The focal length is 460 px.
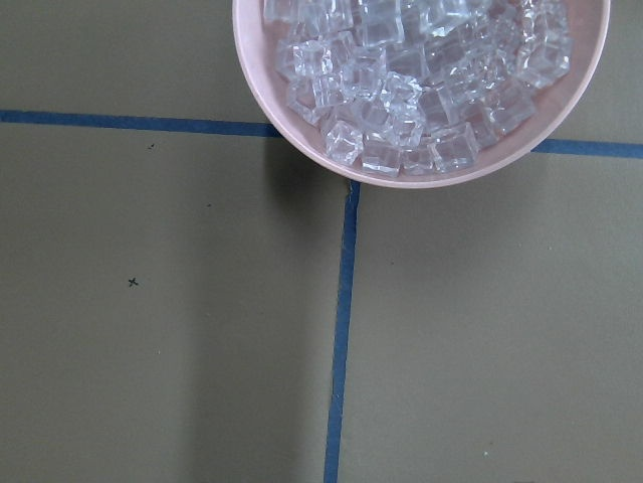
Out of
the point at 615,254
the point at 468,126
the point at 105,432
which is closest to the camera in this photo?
the point at 468,126

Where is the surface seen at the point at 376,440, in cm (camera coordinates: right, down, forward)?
(4.1, 15.2, 35.2)

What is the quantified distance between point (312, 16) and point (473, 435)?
12.41 inches

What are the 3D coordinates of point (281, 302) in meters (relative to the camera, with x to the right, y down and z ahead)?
(-0.032, 0.048, 0.358)

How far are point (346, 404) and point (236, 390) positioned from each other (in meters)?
0.085

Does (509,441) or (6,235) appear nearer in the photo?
(509,441)

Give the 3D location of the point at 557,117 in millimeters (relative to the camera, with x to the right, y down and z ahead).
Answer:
(126, -66, 250)

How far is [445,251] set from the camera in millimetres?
348

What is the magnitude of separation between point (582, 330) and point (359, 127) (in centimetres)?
22.2

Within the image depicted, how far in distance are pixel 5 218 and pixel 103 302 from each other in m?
0.107

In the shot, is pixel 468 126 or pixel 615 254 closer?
pixel 468 126

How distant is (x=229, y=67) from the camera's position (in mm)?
361

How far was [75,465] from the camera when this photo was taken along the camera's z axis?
371mm

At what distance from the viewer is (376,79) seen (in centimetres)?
28.8

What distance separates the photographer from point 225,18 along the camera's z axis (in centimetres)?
36.1

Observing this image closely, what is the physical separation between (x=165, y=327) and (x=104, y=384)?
0.068m

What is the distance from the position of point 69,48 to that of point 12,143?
8.9 cm

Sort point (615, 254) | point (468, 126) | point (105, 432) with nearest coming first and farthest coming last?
point (468, 126)
point (615, 254)
point (105, 432)

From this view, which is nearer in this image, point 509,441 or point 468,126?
point 468,126

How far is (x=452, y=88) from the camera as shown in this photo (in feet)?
0.941

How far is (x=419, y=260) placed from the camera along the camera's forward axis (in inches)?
13.77

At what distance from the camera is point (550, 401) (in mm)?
343

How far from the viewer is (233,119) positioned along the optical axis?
0.361 meters
